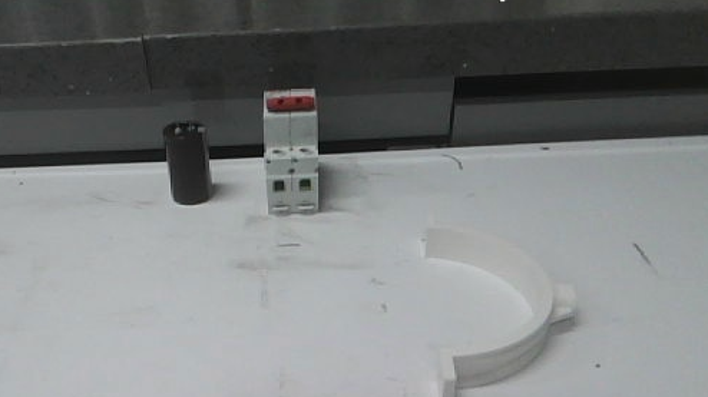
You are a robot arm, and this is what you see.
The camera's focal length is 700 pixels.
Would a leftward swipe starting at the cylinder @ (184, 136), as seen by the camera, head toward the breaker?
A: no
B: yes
A

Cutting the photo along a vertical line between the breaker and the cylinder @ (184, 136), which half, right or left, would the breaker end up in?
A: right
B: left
A

